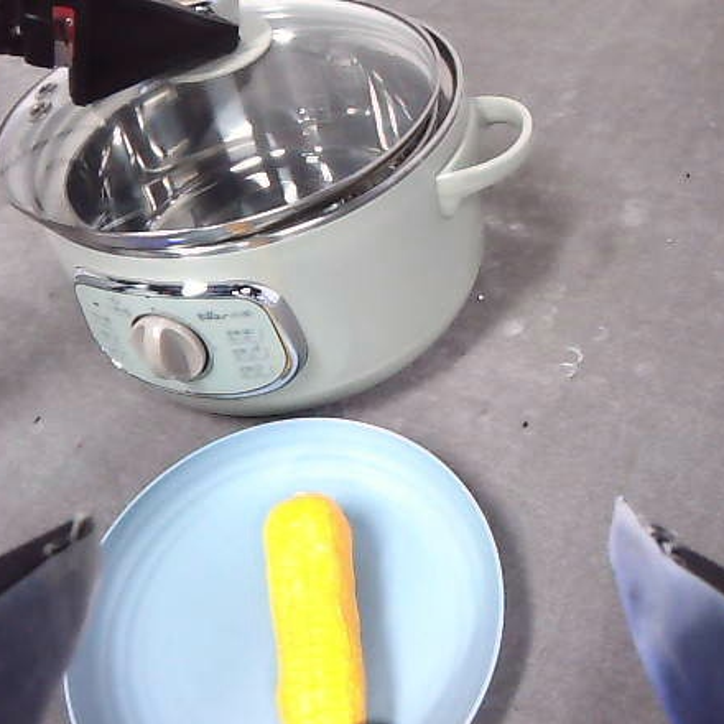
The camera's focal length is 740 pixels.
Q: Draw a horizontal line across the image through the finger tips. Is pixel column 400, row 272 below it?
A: No.
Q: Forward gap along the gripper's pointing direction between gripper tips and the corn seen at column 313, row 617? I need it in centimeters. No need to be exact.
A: It's 14 cm.
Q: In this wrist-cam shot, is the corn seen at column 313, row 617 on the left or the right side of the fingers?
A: Going by the photo, left.
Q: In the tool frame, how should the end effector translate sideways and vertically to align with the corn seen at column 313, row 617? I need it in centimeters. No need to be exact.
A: It's 2 cm to the left and 13 cm down.
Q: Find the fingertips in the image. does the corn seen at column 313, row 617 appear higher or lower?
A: The corn seen at column 313, row 617 is lower in the image.
